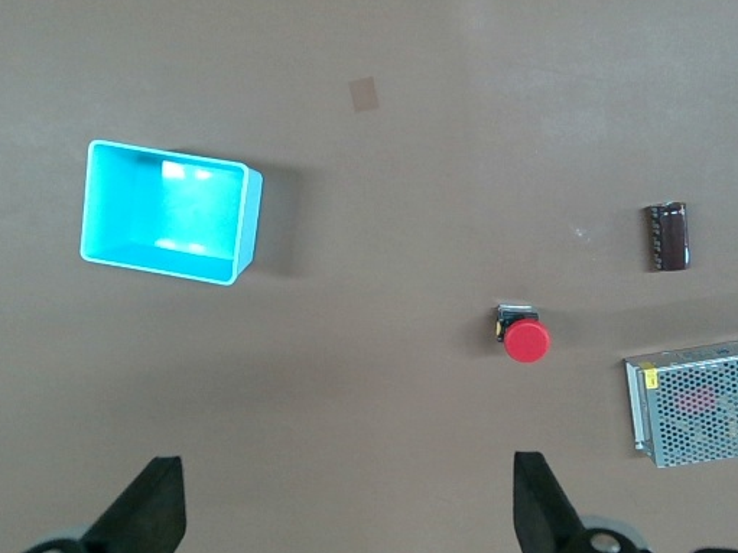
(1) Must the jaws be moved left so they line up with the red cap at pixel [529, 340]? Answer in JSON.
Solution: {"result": false}
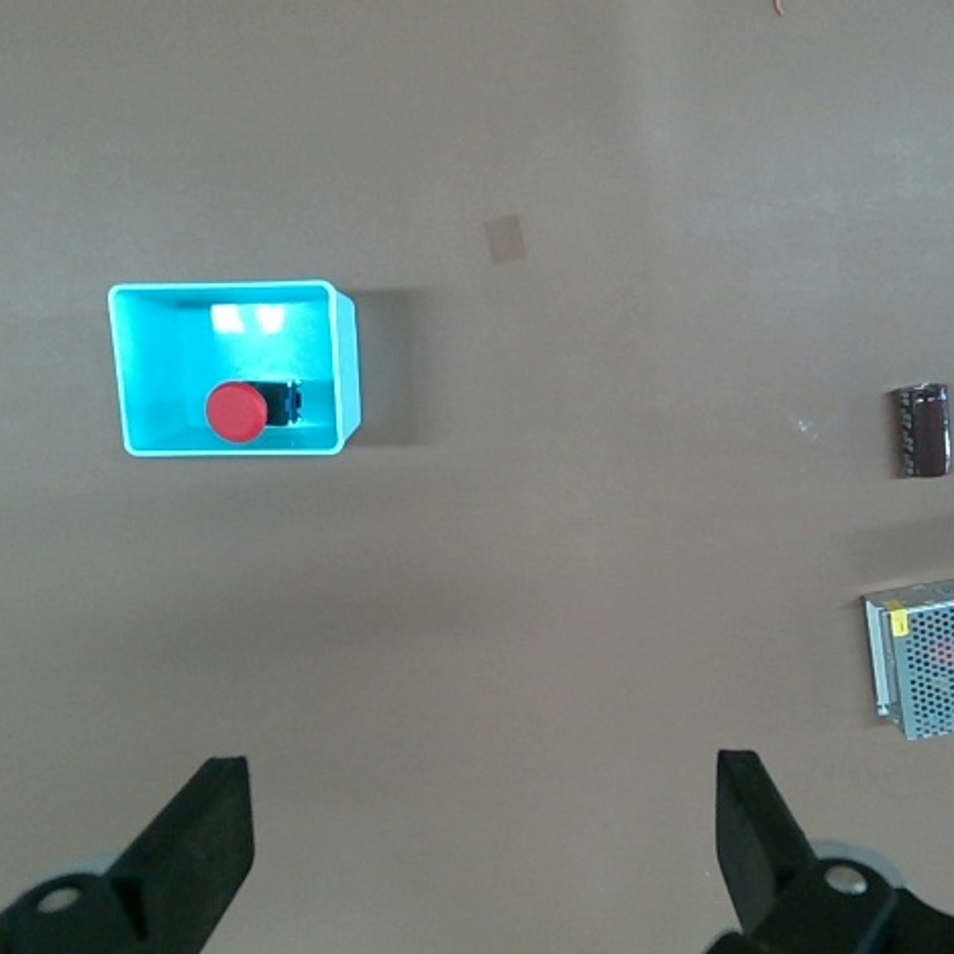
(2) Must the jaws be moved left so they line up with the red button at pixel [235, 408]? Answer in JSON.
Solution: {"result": true}
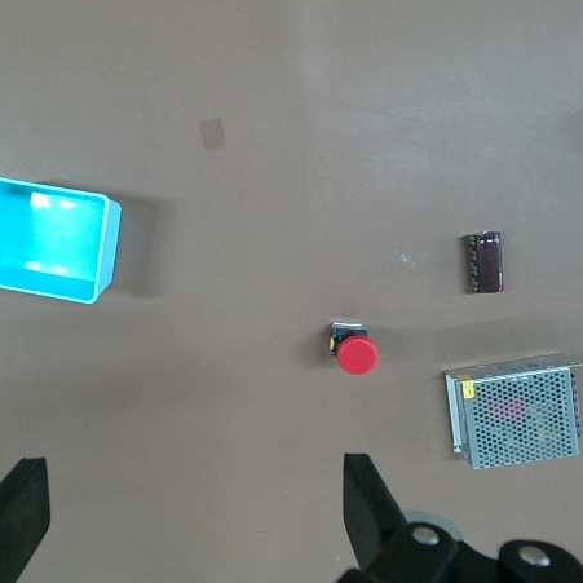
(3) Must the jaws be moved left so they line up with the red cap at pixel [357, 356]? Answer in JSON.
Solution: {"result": false}
